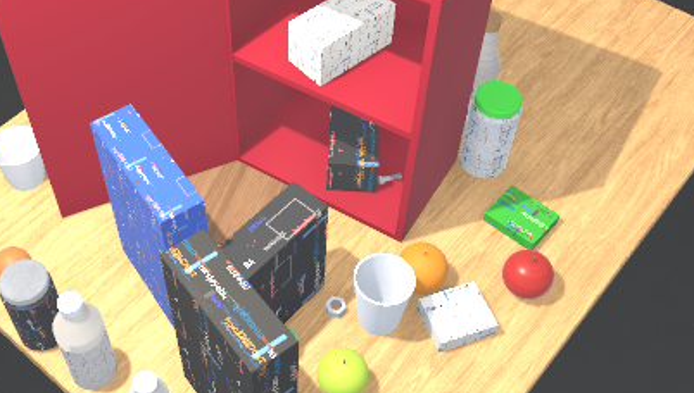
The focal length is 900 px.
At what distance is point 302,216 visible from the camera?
3.732 feet

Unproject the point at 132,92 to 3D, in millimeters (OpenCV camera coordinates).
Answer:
(-294, -143, 1213)

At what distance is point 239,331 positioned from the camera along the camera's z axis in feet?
3.01

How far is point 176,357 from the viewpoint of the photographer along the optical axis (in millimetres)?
1222

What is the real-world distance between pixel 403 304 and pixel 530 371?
0.20 m

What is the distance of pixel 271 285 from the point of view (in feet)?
3.77

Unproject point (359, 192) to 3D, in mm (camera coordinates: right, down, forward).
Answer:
(19, -7, 1393)

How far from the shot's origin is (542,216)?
4.502 feet

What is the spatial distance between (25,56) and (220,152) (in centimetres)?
38.8

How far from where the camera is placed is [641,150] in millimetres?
1485

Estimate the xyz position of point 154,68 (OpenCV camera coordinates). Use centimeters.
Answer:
(-26.0, -17.4, 119.8)

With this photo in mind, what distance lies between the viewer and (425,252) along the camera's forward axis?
49.50 inches

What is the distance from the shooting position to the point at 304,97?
1.51m

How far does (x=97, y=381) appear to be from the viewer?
117.1cm

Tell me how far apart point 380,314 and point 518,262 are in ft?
0.70
